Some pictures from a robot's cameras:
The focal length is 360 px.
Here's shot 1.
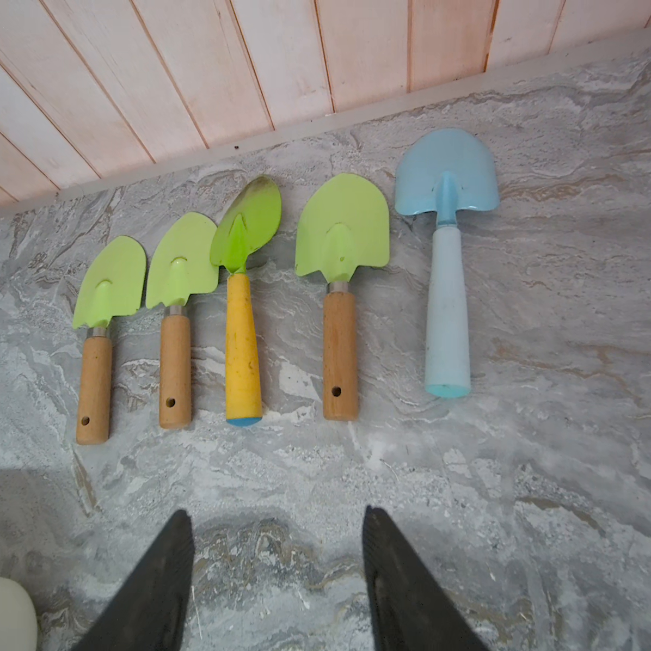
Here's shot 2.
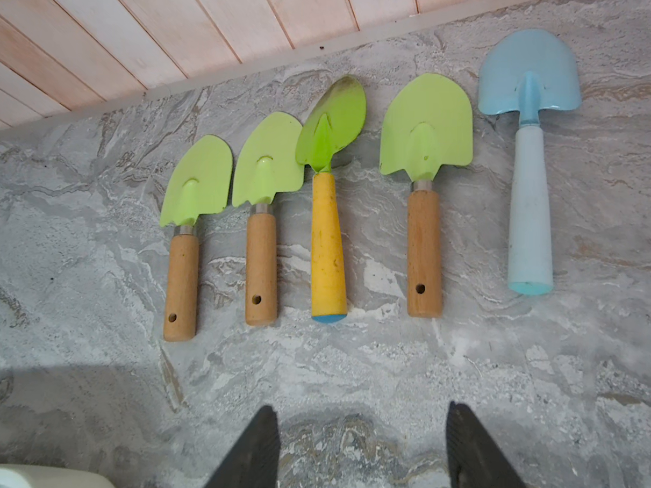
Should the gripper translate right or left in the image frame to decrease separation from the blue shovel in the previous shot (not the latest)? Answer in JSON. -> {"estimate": "right"}
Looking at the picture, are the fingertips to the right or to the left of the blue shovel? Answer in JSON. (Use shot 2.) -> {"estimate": "left"}
